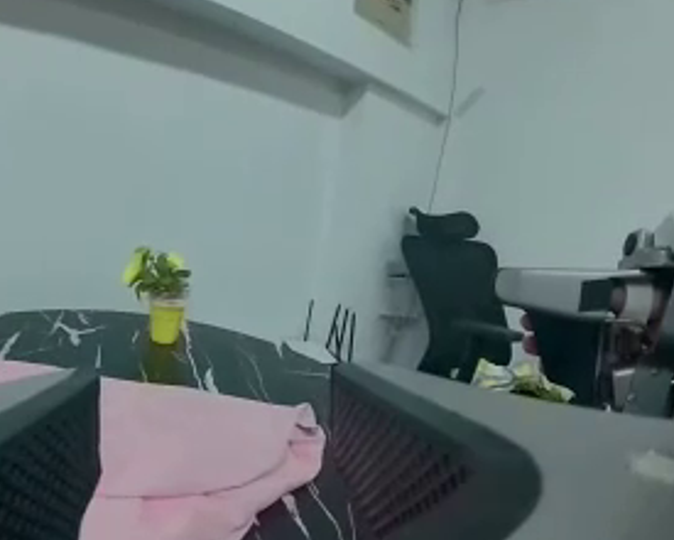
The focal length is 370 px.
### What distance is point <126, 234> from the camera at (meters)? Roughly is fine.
0.89m.

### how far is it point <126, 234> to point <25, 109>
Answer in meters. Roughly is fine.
0.43m.

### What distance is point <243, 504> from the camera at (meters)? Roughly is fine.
0.33m.

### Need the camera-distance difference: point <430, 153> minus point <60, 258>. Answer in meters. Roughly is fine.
1.06m.

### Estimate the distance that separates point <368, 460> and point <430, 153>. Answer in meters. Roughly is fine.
1.88m.

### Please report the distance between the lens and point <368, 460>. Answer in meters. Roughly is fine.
0.09m.

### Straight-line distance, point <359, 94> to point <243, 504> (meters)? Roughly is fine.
1.41m.

